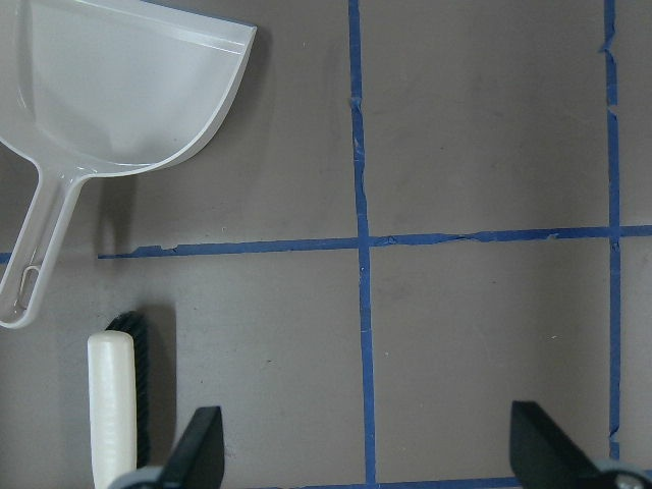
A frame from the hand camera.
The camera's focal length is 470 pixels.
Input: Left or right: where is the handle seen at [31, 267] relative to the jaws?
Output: left
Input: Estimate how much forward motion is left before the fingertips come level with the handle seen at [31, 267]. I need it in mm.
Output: 208
